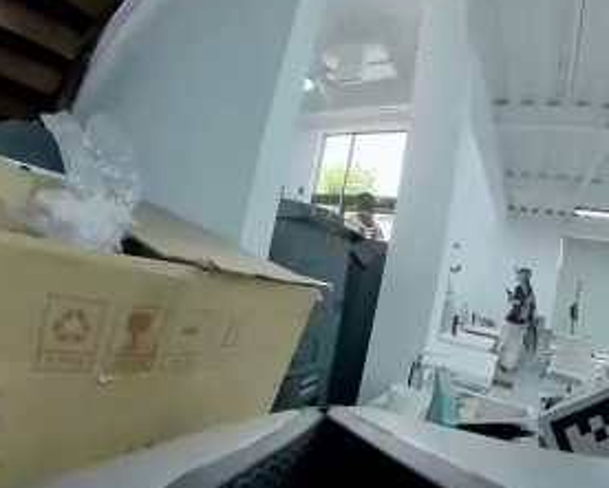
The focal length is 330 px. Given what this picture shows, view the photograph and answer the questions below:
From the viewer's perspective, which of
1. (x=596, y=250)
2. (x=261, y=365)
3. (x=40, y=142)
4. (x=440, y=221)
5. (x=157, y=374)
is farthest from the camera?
(x=596, y=250)

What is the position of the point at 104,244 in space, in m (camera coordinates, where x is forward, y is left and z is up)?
(0.366, 0.239, 0.001)

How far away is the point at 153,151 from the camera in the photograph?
101.5 cm

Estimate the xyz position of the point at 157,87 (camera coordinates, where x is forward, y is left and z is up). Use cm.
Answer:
(110.1, 53.5, 57.3)

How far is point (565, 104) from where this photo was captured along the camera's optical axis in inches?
96.65

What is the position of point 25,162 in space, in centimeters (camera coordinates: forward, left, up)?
(83.1, 84.6, 25.1)

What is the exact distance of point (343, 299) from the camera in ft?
4.494

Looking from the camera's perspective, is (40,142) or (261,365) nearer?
(261,365)

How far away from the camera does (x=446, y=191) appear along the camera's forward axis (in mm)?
1349

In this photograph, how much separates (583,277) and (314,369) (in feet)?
16.922

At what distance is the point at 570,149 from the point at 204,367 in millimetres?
4407

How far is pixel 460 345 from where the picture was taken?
2.331m

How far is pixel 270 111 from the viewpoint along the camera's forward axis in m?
0.738

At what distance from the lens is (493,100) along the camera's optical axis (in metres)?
2.844

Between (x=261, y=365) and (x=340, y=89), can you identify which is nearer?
(x=261, y=365)

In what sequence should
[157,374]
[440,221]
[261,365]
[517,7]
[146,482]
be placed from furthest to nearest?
[517,7]
[440,221]
[261,365]
[157,374]
[146,482]

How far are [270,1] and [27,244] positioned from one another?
0.931m

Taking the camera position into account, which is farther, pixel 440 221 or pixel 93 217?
pixel 440 221

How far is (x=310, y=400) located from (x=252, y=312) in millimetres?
954

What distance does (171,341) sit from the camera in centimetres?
32.5

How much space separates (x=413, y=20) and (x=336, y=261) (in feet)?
7.128

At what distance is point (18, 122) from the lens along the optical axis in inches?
32.54

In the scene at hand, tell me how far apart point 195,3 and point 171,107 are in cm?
48.8
